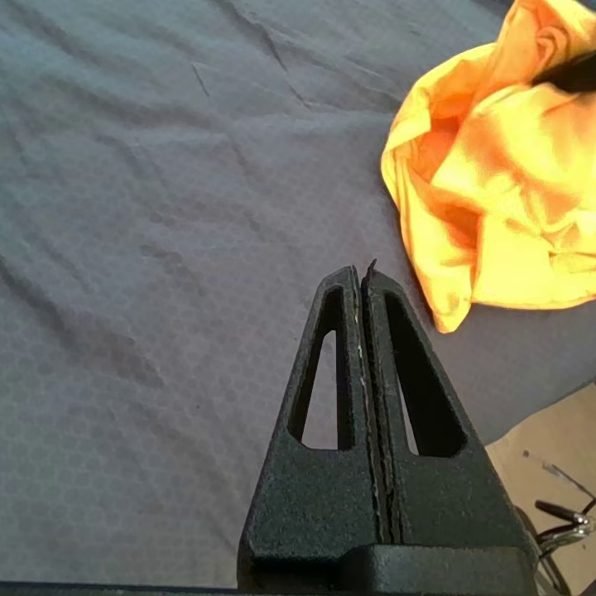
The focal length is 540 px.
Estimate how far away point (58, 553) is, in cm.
23.0
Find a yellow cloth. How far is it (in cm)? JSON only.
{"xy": [518, 179], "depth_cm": 35.1}
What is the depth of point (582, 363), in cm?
44.0
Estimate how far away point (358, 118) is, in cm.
38.4
